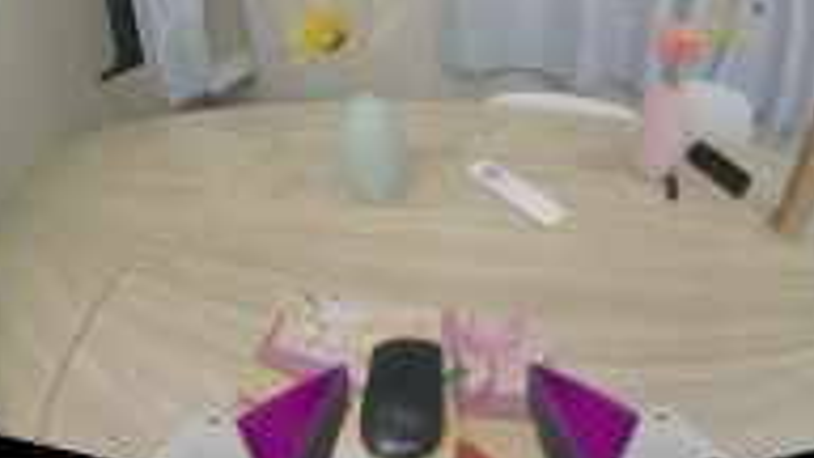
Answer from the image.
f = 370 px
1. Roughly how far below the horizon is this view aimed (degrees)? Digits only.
42
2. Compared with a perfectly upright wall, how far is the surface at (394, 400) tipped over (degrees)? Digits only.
81
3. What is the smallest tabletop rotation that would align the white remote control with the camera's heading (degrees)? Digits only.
28
